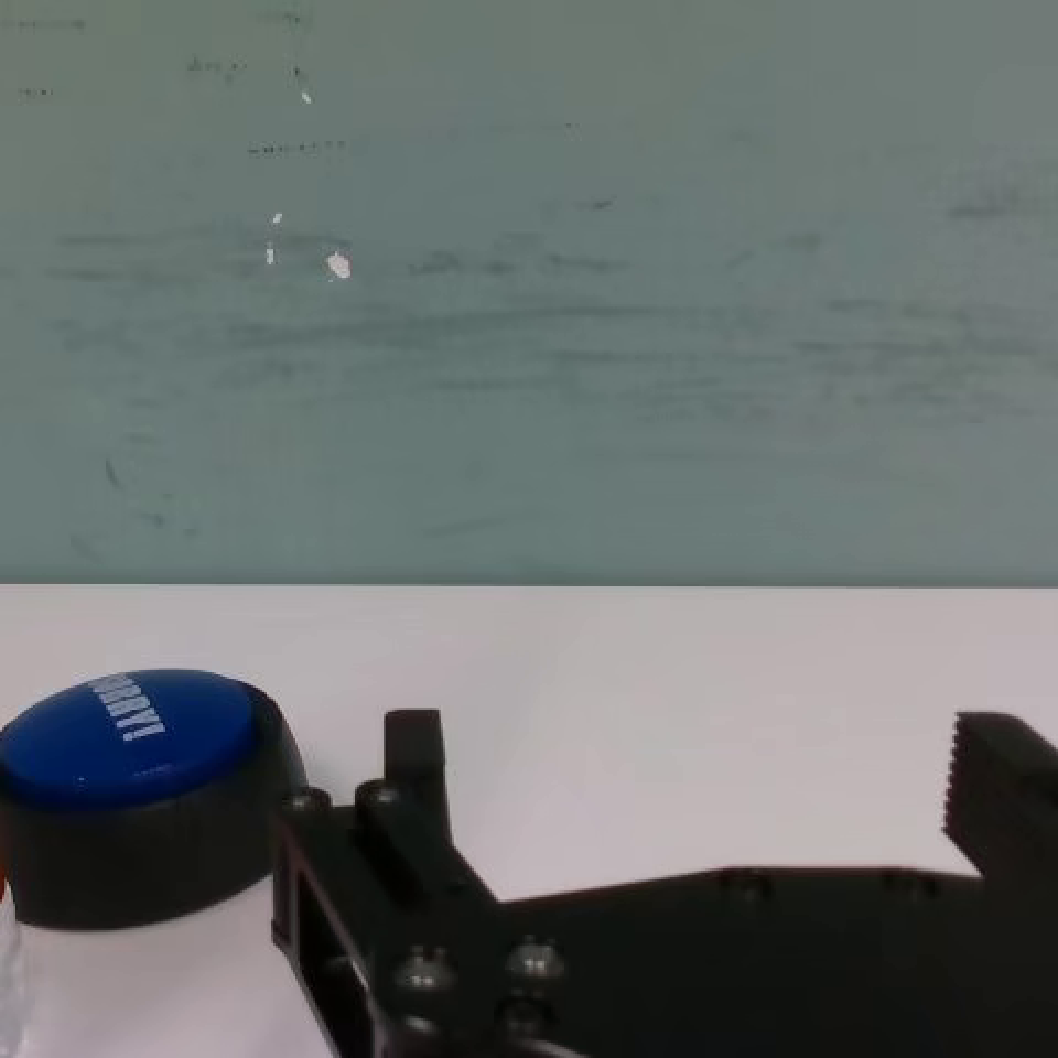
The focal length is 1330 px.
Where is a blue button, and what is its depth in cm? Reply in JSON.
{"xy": [124, 739], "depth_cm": 32.4}
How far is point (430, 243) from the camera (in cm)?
47.2
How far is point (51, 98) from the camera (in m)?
0.492
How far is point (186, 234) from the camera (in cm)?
49.6
